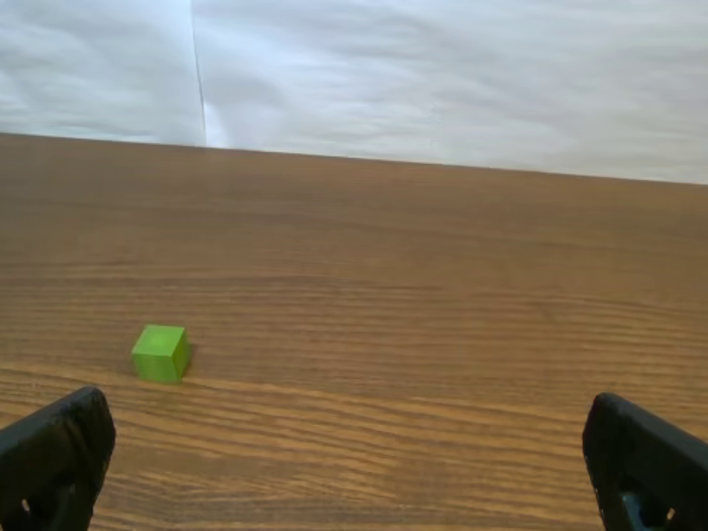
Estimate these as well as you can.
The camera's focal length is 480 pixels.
farther from camera (the spot at x=390, y=235 vs the spot at x=707, y=427) - the spot at x=390, y=235
distance from camera to the spot at x=528, y=378 - 342 millimetres
the spot at x=528, y=378 distance from the spot at x=605, y=477 - 264 millimetres
camera-to-spot at x=592, y=353 distance - 367 millimetres
